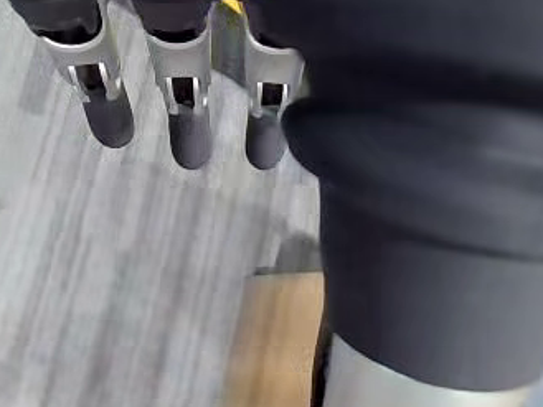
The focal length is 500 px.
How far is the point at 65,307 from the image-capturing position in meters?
0.607

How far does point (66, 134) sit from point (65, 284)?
186 mm

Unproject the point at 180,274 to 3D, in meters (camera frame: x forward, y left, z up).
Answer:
(0.705, 0.129, -0.101)

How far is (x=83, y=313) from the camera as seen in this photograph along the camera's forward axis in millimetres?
619

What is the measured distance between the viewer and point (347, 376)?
88 mm

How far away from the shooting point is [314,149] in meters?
0.071

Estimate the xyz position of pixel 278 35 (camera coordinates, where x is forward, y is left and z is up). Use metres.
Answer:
(0.073, -0.001, 0.024)

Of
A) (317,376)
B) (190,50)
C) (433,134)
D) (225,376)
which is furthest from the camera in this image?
(225,376)

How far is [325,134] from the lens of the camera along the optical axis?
0.068 metres

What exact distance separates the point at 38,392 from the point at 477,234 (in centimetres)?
63.1

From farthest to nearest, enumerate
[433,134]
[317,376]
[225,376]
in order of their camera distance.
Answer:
[225,376] → [317,376] → [433,134]

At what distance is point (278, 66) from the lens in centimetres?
14.5

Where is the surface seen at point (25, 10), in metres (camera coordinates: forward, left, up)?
(0.109, 0.051, 0.040)

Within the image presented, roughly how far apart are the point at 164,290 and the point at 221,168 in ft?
0.673

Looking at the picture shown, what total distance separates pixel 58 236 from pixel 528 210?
0.625m

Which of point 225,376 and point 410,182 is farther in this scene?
point 225,376

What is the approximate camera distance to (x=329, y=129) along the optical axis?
0.223ft

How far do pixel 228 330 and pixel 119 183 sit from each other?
0.868 ft

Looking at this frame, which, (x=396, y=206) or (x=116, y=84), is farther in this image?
(x=116, y=84)

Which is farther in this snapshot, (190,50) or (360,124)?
(190,50)

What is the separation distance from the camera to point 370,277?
0.075 m

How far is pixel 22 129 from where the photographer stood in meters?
0.605
